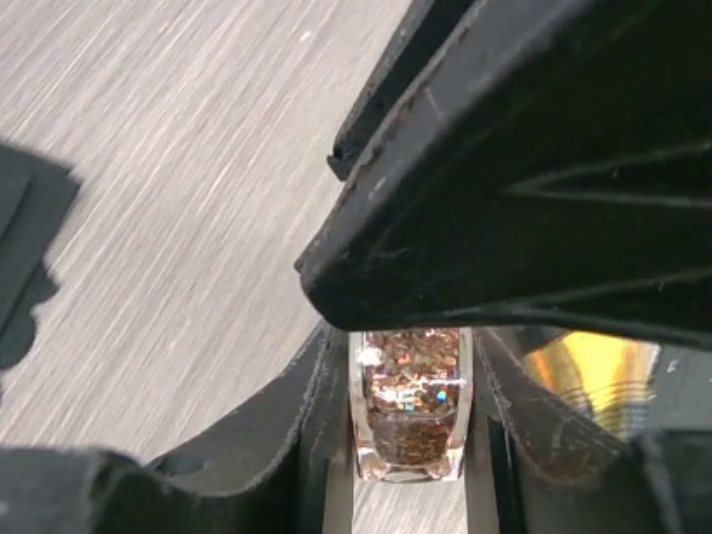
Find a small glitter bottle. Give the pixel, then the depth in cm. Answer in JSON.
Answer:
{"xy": [409, 413], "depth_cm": 10.9}

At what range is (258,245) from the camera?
40.2 centimetres

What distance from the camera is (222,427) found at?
92 mm

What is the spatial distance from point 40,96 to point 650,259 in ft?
1.427

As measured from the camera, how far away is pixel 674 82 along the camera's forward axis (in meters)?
0.046

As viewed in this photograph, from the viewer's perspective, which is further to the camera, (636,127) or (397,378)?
(397,378)

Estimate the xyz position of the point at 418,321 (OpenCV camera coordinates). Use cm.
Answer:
(0.8, 0.7, 8.2)

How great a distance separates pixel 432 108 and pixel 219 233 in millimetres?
354

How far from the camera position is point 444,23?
0.082 metres

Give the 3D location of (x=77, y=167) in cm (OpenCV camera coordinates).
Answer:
(-16.2, -5.8, 41.2)

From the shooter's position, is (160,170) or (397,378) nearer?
(397,378)

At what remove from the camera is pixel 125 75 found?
0.435 m

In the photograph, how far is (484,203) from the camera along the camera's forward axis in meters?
0.061

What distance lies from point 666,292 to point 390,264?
3.1 cm

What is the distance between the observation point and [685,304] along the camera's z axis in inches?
2.87

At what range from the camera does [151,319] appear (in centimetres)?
38.3

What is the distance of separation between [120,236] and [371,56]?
19.6 centimetres

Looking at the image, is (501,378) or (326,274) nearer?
(326,274)
